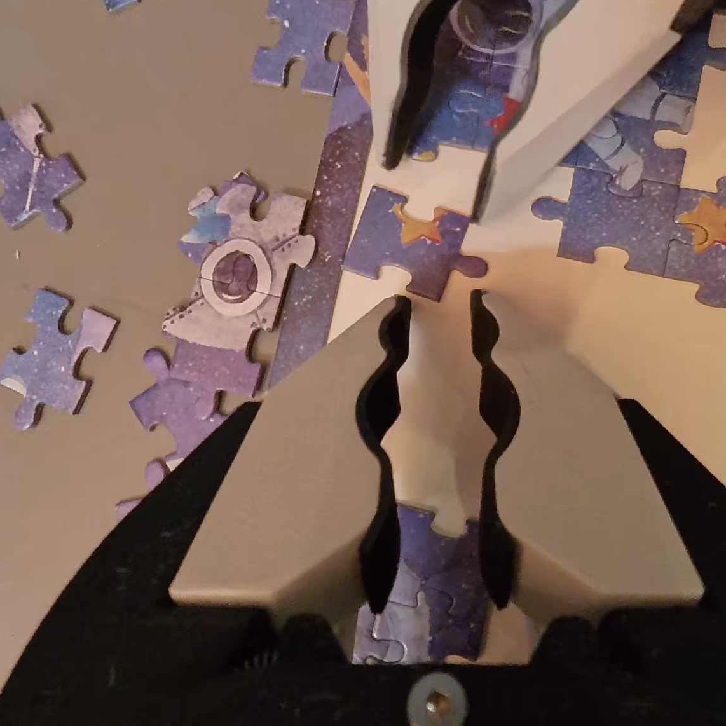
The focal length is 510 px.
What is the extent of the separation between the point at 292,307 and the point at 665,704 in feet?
0.448

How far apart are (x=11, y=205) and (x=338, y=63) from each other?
112 mm

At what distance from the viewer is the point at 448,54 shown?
15.6cm

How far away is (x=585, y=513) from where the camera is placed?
2.78 inches

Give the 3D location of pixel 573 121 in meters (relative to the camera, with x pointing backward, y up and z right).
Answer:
(-0.111, 0.056, 0.049)

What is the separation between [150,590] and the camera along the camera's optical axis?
70 millimetres

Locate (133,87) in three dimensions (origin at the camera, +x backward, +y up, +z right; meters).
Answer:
(-0.178, 0.088, -0.071)

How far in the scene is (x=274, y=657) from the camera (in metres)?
0.067

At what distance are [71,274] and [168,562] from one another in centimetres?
13.5

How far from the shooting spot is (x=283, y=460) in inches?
3.42

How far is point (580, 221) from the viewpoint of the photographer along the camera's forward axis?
14.5 centimetres

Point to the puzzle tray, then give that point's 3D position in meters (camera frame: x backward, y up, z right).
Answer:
(695, 407), at (-0.135, -0.013, 0.097)

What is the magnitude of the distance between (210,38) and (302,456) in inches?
5.98

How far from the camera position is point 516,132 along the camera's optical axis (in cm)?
11.6

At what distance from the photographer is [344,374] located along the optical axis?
0.105 meters
